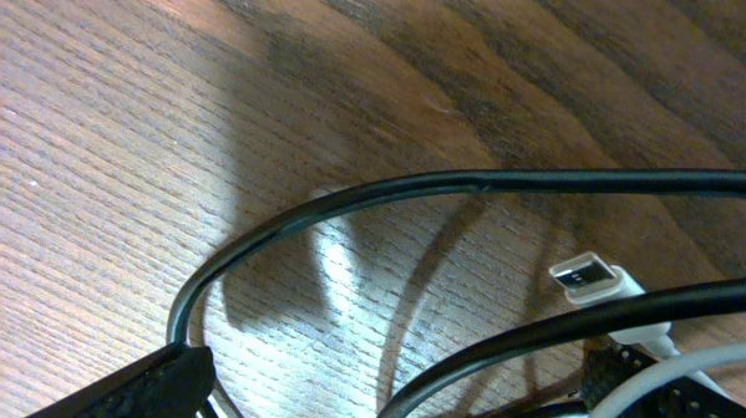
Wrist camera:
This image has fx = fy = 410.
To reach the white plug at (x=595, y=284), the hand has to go right.
